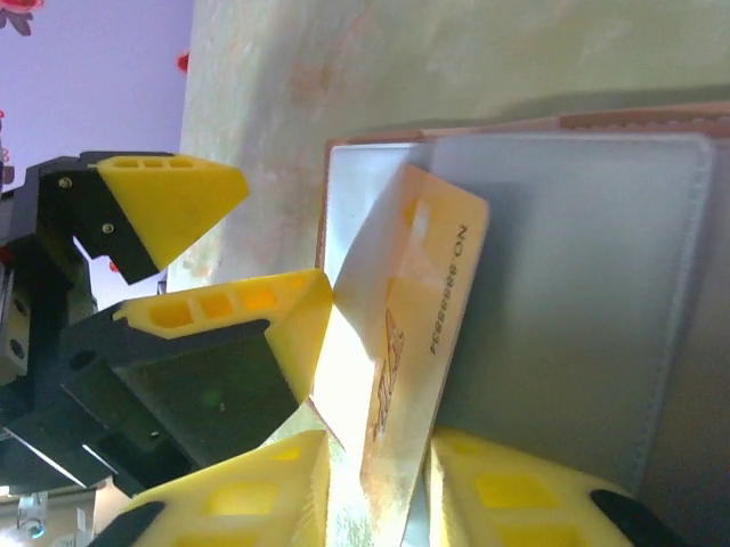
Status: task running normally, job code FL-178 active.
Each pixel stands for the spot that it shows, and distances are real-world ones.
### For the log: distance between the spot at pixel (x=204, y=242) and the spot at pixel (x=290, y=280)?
11.3 inches

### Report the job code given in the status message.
FL-178

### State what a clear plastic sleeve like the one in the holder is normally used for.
It is normally used to hold and protect cards or papers while keeping them visible.

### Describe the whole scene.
A gold-coloured card with printed numbers is between the yellow fingers of a gripper at the bottom, over an open brown holder with clear plastic sleeves. Another black and yellow gripper reaches in from the left. The holder lies on a pale, mottled surface, with a lilac area and some red flower shapes at the upper left.

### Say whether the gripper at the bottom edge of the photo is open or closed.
Partly open, around the card

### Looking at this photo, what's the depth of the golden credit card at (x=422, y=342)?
4.0 inches

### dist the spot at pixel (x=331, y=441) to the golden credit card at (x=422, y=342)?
3.4 inches

